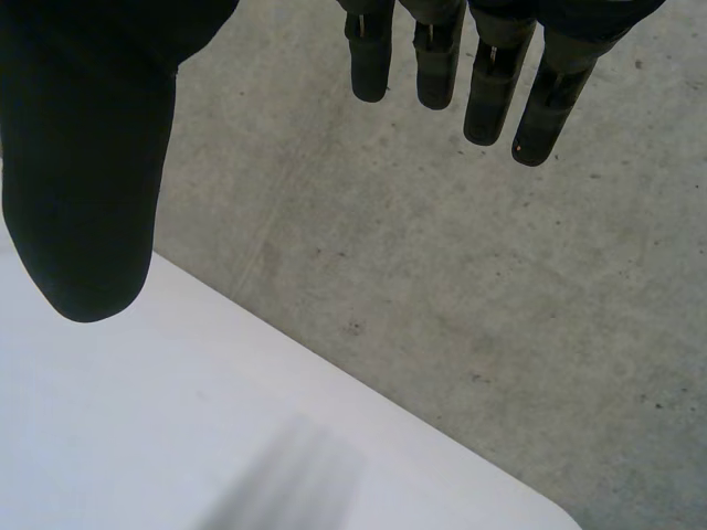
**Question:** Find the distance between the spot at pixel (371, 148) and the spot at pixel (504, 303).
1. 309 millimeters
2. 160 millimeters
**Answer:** 1

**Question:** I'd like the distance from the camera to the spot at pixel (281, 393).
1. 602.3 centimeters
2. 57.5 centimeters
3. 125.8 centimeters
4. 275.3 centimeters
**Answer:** 2

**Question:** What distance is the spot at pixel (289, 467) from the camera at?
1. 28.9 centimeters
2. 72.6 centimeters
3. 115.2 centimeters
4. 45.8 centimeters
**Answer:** 4

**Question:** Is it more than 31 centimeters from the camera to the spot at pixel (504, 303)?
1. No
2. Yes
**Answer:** 2

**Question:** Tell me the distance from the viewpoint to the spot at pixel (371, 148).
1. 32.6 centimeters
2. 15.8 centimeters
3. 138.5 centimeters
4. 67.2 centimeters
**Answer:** 4

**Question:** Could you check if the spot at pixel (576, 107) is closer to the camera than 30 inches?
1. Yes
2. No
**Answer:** 1

